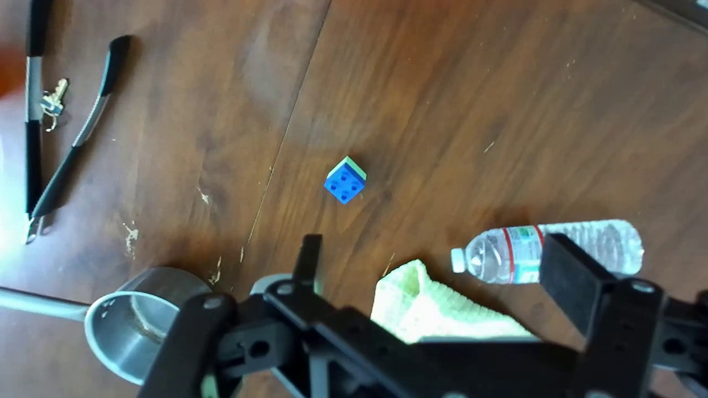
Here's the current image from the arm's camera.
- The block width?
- ~0.044 m
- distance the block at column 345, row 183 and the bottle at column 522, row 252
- ~0.206 m
